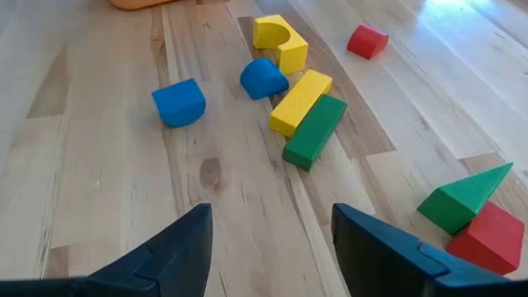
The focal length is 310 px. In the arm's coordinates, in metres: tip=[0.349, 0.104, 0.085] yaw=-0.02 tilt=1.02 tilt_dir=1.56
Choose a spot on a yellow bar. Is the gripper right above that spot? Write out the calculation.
Yellow bar: pixel (313, 84)
Going straight down, the gripper lands at: (264, 293)
Error right in the image ≈ 0.049 m
Error up in the image ≈ 0.175 m
Image right, in the arm's axes = (cos(yaw), sin(yaw)) = (cos(-0.02), sin(-0.02)) = (1.000, -0.020)
Image up, in the arm's axes = (-sin(yaw), cos(yaw)) = (0.020, 1.000)
Move = error right · image right + error up · image up = 0.049 · (1.000, -0.020) + 0.175 · (0.020, 1.000) = (0.053, 0.174) m
New position = tip + move = (0.349, 0.104) + (0.053, 0.174) = (0.402, 0.278) m
Length of the move = √(0.053² + 0.174²) = 0.182 m
Lined up (within 0.02 m)? 0.182 ≥ 0.02, so no
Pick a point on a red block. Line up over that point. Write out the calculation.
Red block: pixel (486, 243)
Going straight down, the gripper lands at: (264, 293)
Error right in the image ≈ 0.130 m
Error up in the image ≈ 0.022 m
Image right, in the arm's axes = (cos(yaw), sin(yaw)) = (cos(-0.02), sin(-0.02)) = (1.000, -0.020)
Image up, in the arm's axes = (-sin(yaw), cos(yaw)) = (0.020, 1.000)
Move = error right · image right + error up · image up = 0.130 · (1.000, -0.020) + 0.022 · (0.020, 1.000) = (0.130, 0.019) m
New position = tip + move = (0.349, 0.104) + (0.130, 0.019) = (0.479, 0.123) m
Length of the move = √(0.130² + 0.019²) = 0.131 m
Lined up before the move (within 0.02 m)? 0.131 ≥ 0.02, so no
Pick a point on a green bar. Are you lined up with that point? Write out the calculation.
Green bar: pixel (305, 146)
Going straight down, the gripper lands at: (264, 293)
Error right in the image ≈ 0.033 m
Error up in the image ≈ 0.104 m
Image right, in the arm's axes = (cos(yaw), sin(yaw)) = (cos(-0.02), sin(-0.02)) = (1.000, -0.020)
Image up, in the arm's axes = (-sin(yaw), cos(yaw)) = (0.020, 1.000)
Move = error right · image right + error up · image up = 0.033 · (1.000, -0.020) + 0.104 · (0.020, 1.000) = (0.035, 0.103) m
New position = tip + move = (0.349, 0.104) + (0.035, 0.103) = (0.384, 0.207) m
Length of the move = √(0.035² + 0.103²) = 0.109 m
Lined up (within 0.02 m)? 0.109 ≥ 0.02, so no
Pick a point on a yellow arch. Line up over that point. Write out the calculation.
Yellow arch: pixel (275, 35)
Going straight down, the gripper lands at: (264, 293)
Error right in the image ≈ 0.017 m
Error up in the image ≈ 0.247 m
Image right, in the arm's axes = (cos(yaw), sin(yaw)) = (cos(-0.02), sin(-0.02)) = (1.000, -0.020)
Image up, in the arm's axes = (-sin(yaw), cos(yaw)) = (0.020, 1.000)
Move = error right · image right + error up · image up = 0.017 · (1.000, -0.020) + 0.247 · (0.020, 1.000) = (0.022, 0.247) m
New position = tip + move = (0.349, 0.104) + (0.022, 0.247) = (0.371, 0.351) m
Length of the move = √(0.022² + 0.247²) = 0.248 m
Lined up before the move (within 0.02 m)? 0.248 ≥ 0.02, so no
